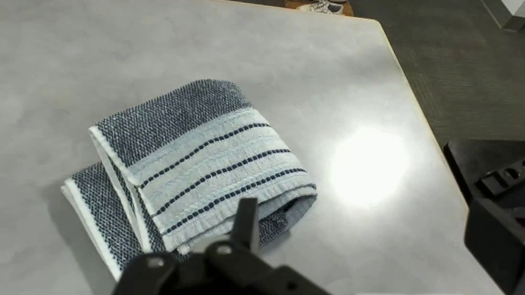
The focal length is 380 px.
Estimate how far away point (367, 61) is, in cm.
66.7
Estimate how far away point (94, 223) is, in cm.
36.5
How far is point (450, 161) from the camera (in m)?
0.621
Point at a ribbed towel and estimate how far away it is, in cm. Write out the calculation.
Position in the image: (194, 152)
Edges: (123, 207), (280, 139)
Apparent span = √((280 - 123)² + (207 - 139)²) = 171 px
Physical span ≈ 17.3 cm
Depth = focal length · physical span / apparent span = 380 · 17.3 / 171 = 38.4 cm
